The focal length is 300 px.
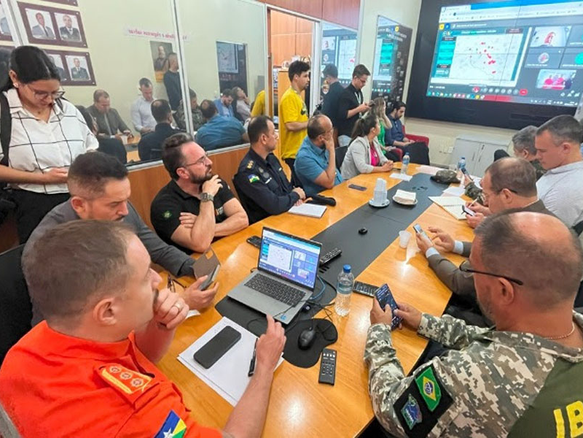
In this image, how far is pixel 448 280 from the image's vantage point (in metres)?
1.48

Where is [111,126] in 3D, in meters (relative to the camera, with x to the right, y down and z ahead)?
(-1.63, -0.84, 2.79)

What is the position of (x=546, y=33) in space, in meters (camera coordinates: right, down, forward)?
(3.99, -2.89, 4.41)

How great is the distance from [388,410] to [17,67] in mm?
2451

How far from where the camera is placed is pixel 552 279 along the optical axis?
2.42 ft

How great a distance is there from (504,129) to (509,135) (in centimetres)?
13

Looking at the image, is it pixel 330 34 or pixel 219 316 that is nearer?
pixel 219 316

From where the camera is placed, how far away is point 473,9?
4859 mm

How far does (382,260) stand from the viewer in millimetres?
1703

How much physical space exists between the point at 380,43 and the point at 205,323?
552 cm

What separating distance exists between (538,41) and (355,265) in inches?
216

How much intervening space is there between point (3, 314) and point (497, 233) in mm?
1818

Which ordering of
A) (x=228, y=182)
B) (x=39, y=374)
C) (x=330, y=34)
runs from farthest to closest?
1. (x=330, y=34)
2. (x=228, y=182)
3. (x=39, y=374)

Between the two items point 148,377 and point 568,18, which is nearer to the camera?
point 148,377

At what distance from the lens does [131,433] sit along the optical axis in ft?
2.06

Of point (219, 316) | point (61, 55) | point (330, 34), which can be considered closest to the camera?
point (219, 316)

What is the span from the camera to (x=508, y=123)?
5.02 meters

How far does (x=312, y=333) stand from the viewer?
3.76 ft

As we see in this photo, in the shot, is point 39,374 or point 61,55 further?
point 61,55

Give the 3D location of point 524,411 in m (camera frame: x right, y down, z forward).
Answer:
(0.55, 0.46, 0.67)

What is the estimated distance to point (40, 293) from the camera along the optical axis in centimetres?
68

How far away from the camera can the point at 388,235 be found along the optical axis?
6.56 feet

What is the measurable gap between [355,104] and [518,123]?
313cm
